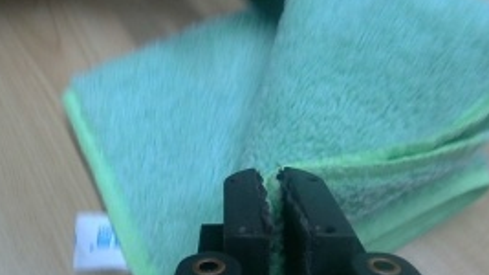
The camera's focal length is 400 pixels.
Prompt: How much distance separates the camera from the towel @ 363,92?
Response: 13.8 centimetres

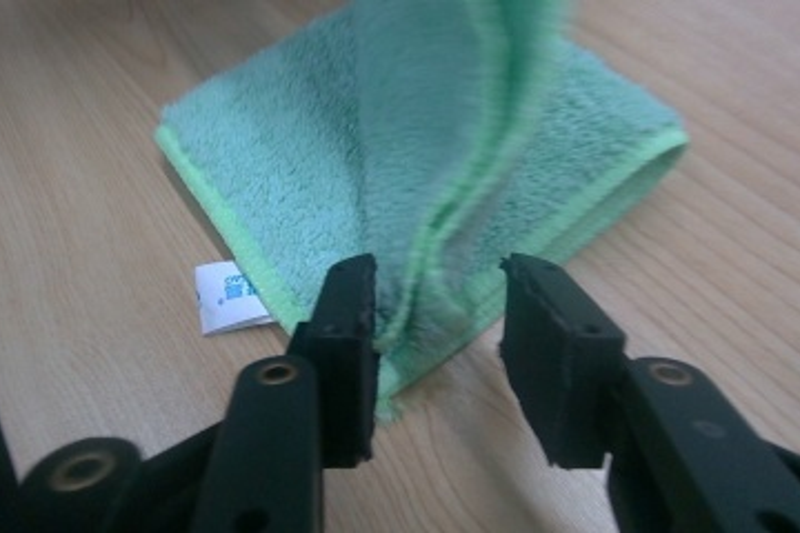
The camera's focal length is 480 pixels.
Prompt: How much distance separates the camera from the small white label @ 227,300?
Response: 14.2 centimetres

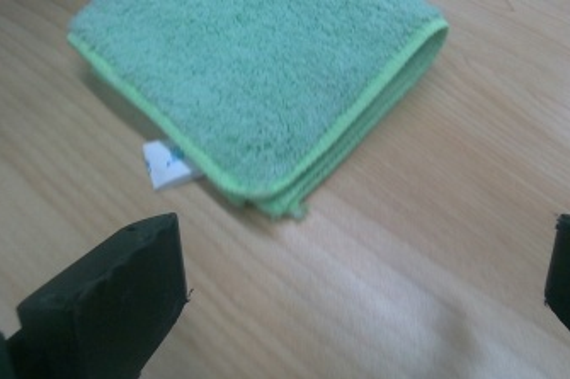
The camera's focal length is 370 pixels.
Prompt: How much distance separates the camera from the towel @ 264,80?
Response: 15.4 centimetres

